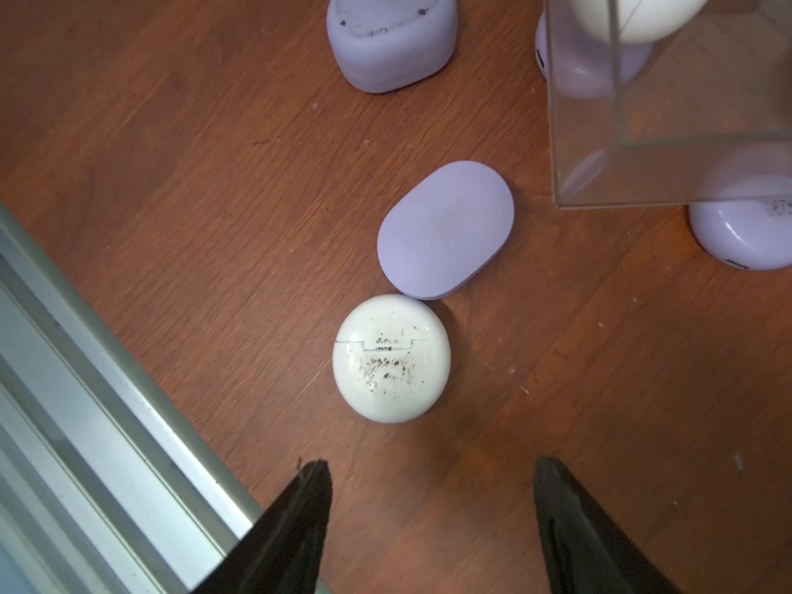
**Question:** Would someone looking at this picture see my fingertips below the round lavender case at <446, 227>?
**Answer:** Yes

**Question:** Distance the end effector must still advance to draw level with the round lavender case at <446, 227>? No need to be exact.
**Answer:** 0.07 meters

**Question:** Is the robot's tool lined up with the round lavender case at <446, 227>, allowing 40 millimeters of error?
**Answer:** No

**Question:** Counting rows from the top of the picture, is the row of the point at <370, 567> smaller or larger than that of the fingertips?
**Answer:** Larger

